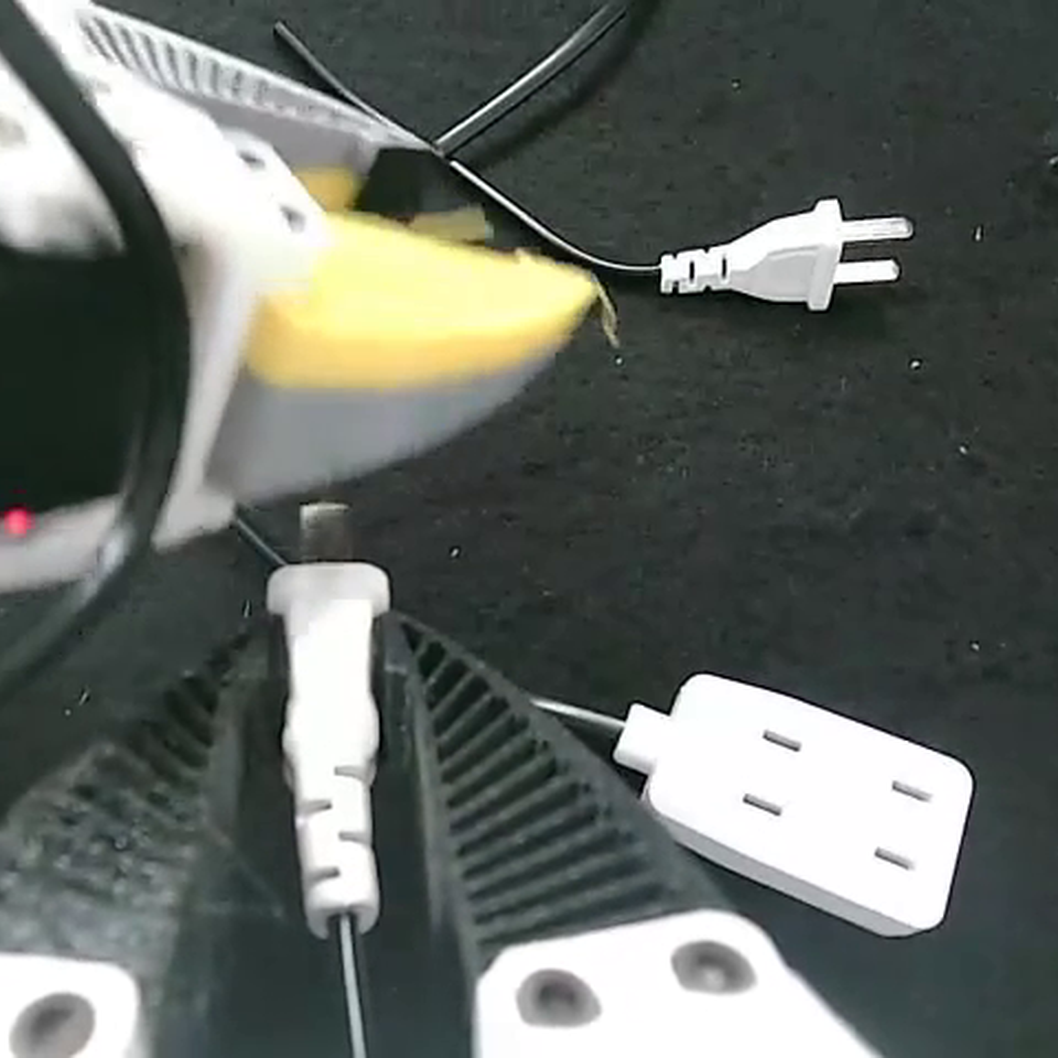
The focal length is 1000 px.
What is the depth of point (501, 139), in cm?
25.7
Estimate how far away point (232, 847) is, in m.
0.10
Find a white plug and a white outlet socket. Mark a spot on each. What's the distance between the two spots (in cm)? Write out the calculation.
White plug: pixel (329, 739), depth: about 11.5 cm
White outlet socket: pixel (801, 805), depth: about 16.8 cm
Difference in the image plane: about 7.8 cm
Depth difference = 16.8 - 11.5 = 5.3 cm
Distance = sqrt(difference in the image plane^2 + depth difference^2) = sqrt(7.8^2 + 5.3^2) = 9.4 cm
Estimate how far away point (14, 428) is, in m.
0.09
